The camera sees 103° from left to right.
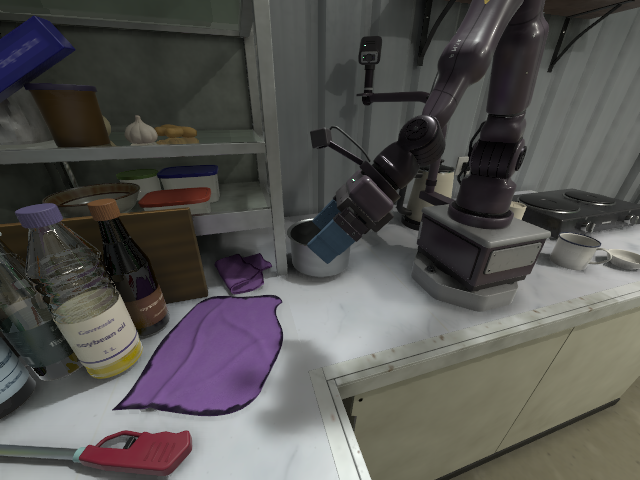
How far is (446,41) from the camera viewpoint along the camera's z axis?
36.88 inches

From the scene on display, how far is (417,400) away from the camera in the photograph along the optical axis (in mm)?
582

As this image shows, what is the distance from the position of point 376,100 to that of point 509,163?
0.490 m

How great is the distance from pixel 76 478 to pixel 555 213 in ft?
4.345

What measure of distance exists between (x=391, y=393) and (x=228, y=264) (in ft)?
1.653

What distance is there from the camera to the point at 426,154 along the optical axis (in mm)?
319

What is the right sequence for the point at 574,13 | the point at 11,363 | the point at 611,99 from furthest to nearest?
1. the point at 611,99
2. the point at 574,13
3. the point at 11,363

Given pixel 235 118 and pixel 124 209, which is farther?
pixel 235 118

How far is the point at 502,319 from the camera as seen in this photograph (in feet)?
1.805

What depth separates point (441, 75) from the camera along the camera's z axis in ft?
1.064

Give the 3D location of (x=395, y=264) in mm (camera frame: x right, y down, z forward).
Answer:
(219, 71, 742)

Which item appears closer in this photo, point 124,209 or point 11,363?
point 11,363

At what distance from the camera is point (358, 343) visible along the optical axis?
1.621ft

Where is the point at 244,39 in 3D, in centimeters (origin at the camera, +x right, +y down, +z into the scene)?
(-21.4, -56.8, 72.4)

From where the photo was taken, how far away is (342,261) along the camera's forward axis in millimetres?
675

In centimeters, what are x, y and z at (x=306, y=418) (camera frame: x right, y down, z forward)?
(-2.0, 26.2, 37.5)

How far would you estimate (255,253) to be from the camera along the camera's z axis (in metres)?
0.796

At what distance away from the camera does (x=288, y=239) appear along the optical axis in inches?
34.65

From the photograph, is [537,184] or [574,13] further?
[537,184]

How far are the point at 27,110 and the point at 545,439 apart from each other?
74.80 inches

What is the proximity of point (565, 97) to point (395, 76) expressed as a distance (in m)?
0.918

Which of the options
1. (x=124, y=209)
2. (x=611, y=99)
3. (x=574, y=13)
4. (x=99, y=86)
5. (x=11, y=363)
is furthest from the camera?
(x=611, y=99)

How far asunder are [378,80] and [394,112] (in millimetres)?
133
